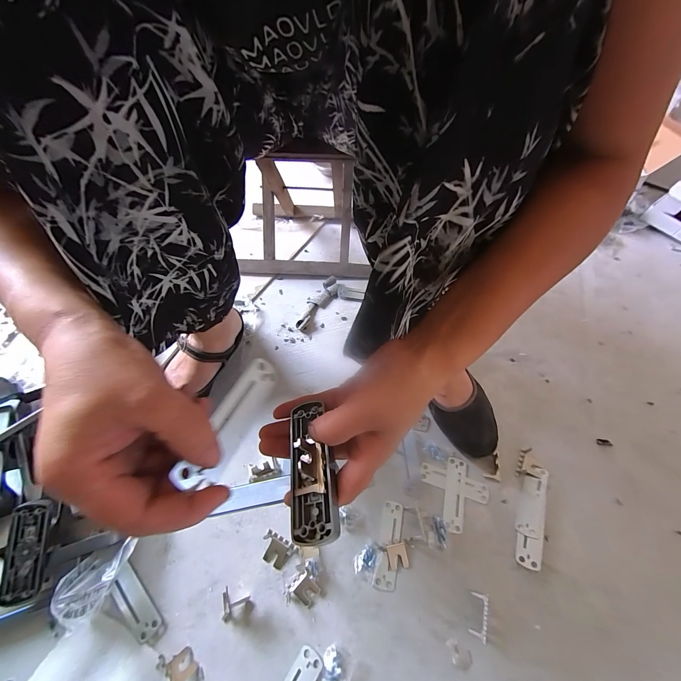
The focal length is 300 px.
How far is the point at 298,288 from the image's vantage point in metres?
0.649

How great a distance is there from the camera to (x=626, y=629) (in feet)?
1.108

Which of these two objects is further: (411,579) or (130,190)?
(411,579)

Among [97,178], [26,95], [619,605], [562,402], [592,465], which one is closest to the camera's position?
[26,95]

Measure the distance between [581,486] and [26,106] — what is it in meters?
0.650

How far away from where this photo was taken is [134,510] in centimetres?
14.4

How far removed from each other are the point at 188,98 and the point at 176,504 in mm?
243

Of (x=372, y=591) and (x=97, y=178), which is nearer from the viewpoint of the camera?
(x=97, y=178)

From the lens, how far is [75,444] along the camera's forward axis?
14.1 cm

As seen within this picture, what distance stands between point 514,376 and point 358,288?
0.347 metres

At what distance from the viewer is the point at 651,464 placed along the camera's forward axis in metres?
0.441

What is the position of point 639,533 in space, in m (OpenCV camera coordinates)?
(0.392, 0.252, 0.392)

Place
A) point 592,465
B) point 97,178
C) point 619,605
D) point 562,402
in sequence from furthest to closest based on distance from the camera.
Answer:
point 562,402
point 592,465
point 619,605
point 97,178

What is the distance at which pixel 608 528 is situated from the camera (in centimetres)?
39.2

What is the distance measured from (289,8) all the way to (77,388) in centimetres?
25.5

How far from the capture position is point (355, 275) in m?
0.663

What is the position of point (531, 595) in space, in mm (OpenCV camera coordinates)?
(229, 305, 359)

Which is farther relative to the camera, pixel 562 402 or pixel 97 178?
pixel 562 402

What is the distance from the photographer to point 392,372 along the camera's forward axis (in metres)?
0.207

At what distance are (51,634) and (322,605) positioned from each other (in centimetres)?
30.5

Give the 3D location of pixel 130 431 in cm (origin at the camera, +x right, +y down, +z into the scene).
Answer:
(-11.1, 4.8, 15.8)

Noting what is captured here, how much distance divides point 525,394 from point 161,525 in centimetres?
53.7

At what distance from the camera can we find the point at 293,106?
38.2 cm
